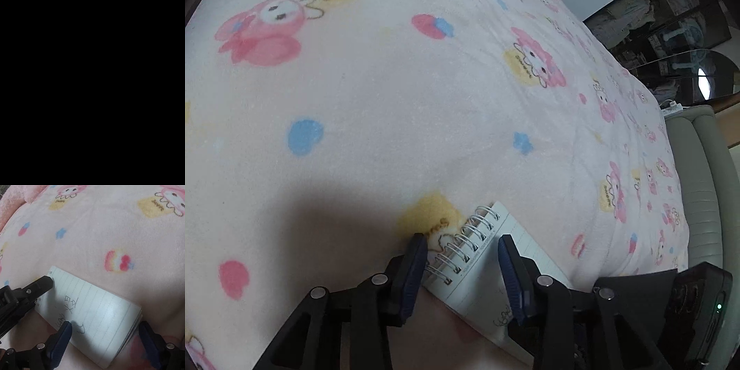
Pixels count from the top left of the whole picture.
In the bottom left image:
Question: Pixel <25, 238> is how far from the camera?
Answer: Approx. 18.3 cm.

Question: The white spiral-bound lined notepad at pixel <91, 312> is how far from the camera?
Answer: Approx. 9.9 cm.

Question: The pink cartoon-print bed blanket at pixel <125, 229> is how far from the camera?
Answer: Approx. 10.5 cm.

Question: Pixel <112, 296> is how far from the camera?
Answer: Approx. 9.5 cm.

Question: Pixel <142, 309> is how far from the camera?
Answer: Approx. 8.6 cm.

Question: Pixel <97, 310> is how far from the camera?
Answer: Approx. 9.7 cm.

